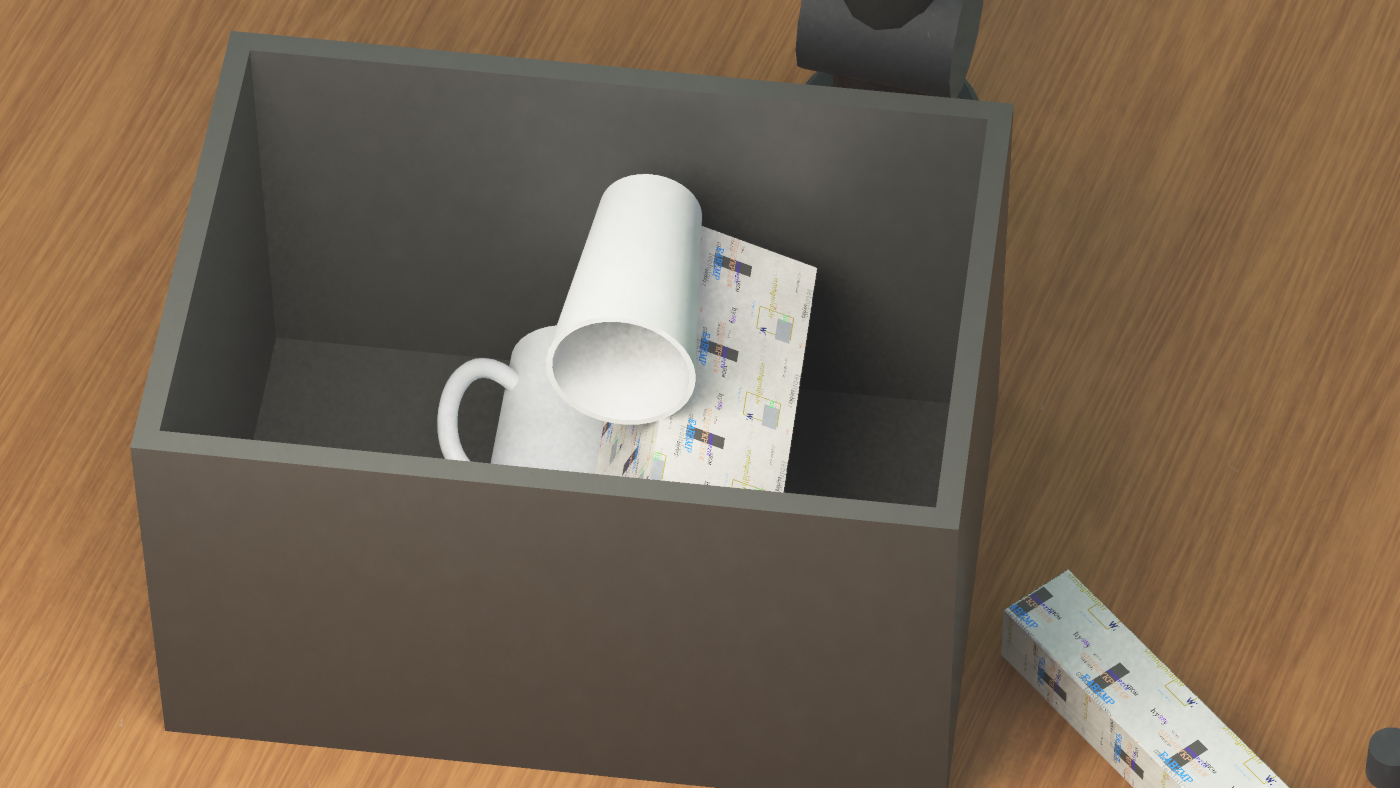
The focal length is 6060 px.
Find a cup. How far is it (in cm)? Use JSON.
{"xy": [632, 306], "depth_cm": 283.3}
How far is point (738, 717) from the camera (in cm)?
286.9
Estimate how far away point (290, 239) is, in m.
3.029
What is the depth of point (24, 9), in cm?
323.9
